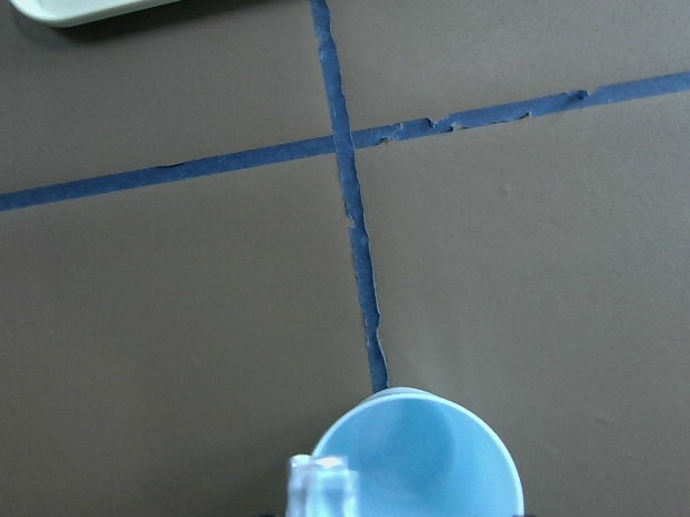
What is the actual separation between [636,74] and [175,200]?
255mm

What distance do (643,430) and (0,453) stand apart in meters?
0.335

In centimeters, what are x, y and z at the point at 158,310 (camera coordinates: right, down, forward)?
(-10.1, 2.8, 27.9)

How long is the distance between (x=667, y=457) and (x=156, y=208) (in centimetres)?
29.2

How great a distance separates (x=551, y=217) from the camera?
0.266m

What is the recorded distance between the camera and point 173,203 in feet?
0.931

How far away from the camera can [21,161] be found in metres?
0.293

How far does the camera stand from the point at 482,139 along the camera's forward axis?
273 millimetres

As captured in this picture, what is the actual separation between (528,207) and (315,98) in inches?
5.01

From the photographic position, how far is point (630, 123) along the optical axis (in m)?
0.267

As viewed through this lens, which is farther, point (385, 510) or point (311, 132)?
point (311, 132)

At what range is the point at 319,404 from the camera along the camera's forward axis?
0.268 m

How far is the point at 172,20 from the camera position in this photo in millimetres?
293

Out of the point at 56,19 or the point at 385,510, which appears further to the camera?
the point at 56,19

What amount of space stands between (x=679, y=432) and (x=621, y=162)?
13.8cm

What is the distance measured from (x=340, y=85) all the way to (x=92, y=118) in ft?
0.463

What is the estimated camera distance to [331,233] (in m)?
0.275

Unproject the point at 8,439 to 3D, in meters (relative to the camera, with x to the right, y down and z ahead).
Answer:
(-0.182, 0.098, 0.280)

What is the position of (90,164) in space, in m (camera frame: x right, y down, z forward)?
(-0.142, -0.053, 0.290)

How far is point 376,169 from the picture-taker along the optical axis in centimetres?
27.6

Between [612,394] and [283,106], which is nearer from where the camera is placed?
[612,394]
